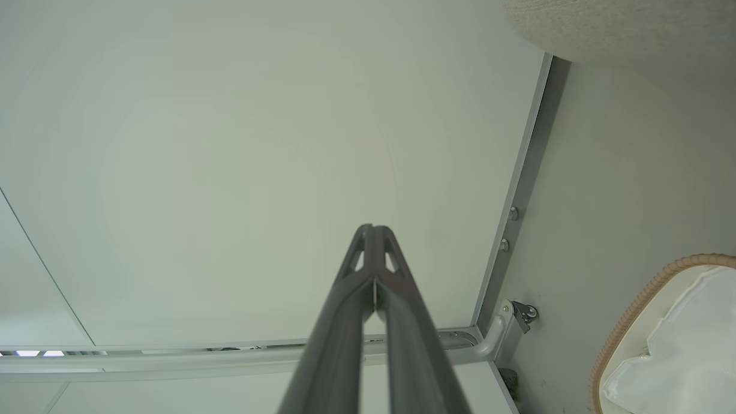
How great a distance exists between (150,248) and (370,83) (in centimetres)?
64.5

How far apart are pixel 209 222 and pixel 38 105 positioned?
15.17 inches

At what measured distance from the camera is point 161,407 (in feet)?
2.198

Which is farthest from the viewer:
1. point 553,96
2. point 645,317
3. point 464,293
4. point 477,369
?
point 464,293

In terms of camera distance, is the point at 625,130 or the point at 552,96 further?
the point at 552,96

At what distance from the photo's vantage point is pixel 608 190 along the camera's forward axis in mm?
533

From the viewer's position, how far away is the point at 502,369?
857 mm

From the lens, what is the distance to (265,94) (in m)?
0.575

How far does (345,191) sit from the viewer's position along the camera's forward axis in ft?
2.264

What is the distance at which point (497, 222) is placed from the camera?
0.767 meters

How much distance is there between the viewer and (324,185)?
0.676 metres

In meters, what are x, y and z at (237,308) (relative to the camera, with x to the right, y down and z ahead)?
(-0.366, 0.284, 0.811)

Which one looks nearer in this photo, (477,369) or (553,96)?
(553,96)

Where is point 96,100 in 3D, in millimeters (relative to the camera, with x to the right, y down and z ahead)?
(-521, -205, 537)

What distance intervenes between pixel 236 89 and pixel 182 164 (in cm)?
20.2

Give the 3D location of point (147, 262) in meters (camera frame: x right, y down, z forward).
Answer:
(-0.549, 0.139, 0.711)

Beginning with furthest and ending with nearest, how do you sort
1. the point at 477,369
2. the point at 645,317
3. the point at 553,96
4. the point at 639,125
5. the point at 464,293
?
the point at 464,293, the point at 477,369, the point at 553,96, the point at 639,125, the point at 645,317

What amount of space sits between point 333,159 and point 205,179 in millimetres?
284

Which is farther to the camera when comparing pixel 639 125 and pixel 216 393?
pixel 216 393

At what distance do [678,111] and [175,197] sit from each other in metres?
0.921

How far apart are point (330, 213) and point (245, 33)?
40.2 centimetres

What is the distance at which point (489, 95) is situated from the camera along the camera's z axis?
615mm

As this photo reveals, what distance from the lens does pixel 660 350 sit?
0.348m
